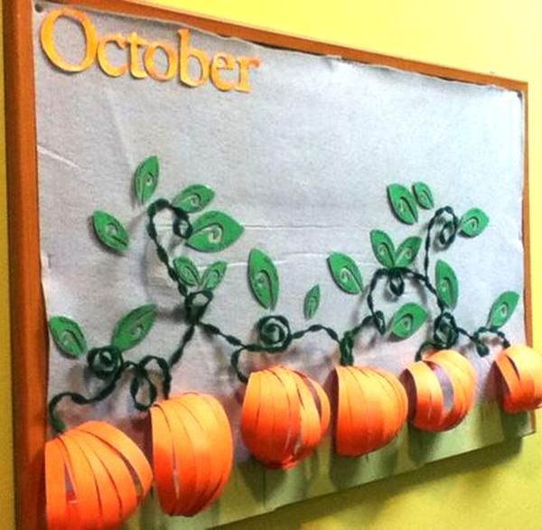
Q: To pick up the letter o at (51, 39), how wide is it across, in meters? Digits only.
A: 0.10
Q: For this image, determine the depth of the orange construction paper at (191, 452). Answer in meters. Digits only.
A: 2.51
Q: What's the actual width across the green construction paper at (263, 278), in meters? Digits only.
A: 0.06
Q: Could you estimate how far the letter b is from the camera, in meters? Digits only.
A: 2.61
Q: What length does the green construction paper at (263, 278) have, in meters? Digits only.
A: 0.12
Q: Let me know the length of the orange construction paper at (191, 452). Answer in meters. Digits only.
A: 0.22
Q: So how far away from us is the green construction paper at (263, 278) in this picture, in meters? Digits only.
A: 2.73
